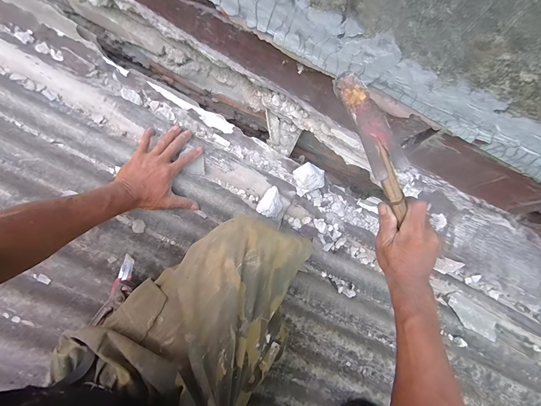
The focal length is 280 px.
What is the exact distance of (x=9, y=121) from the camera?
1.651 ft

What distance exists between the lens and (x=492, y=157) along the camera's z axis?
0.46 m

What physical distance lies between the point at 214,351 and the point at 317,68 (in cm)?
44.3

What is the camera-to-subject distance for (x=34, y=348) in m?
0.48

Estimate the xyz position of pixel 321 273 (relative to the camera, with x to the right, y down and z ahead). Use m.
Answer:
(0.114, 0.157, 0.630)

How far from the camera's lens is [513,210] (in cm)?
61.1

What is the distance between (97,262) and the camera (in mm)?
522

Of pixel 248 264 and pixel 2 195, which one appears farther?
pixel 2 195

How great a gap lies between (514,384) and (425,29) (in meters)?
0.87

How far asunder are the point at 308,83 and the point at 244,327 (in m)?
0.42

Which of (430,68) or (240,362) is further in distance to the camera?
(240,362)

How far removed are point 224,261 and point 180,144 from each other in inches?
10.15

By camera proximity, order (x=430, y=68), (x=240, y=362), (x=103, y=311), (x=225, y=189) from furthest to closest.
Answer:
(x=225, y=189) → (x=103, y=311) → (x=240, y=362) → (x=430, y=68)

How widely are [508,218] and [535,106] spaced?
40.4 centimetres

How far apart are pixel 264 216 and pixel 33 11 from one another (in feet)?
1.90

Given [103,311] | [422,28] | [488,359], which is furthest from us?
[488,359]

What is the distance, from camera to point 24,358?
1.556 feet

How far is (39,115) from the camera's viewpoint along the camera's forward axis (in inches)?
19.67

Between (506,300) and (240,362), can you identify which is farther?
(506,300)

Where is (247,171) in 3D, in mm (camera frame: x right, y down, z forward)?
(-49, -65, 584)

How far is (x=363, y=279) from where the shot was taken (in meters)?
0.63

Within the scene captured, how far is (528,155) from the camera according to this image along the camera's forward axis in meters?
0.42

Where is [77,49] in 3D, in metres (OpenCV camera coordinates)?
(-0.362, -0.287, 0.528)
